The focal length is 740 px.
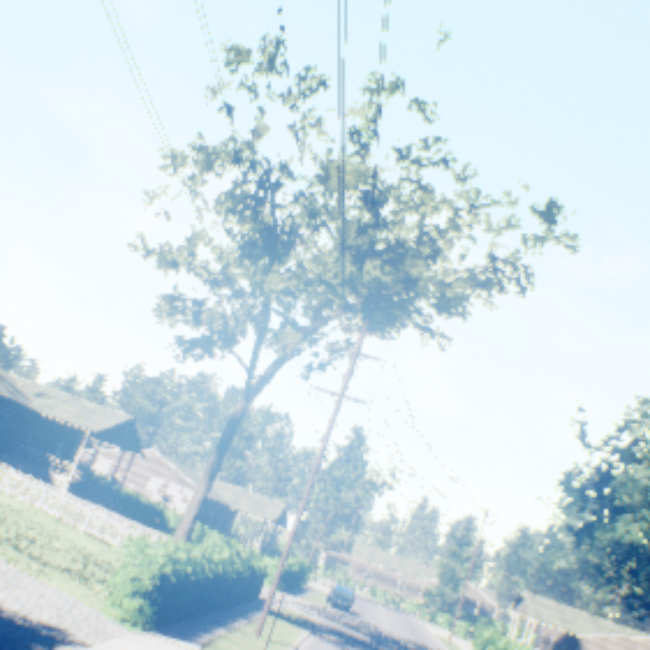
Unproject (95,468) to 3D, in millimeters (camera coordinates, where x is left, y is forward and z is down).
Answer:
(20526, 64023, 12993)

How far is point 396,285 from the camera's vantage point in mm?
32074

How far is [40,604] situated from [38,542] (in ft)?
34.2

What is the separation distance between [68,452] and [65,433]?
2.18 meters

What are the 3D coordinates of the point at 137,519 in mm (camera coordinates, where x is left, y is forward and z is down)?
(14419, 54838, 15013)

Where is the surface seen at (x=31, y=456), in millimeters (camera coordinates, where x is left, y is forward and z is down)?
(21448, 52021, 9759)

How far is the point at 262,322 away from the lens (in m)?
29.9

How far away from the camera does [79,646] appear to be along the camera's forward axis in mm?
14785

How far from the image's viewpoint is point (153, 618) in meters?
18.6

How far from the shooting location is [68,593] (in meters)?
19.2

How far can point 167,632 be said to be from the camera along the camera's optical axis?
19.4 meters

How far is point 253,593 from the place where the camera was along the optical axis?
3656cm

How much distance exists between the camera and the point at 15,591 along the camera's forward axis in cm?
1669

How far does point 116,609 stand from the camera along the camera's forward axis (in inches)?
738
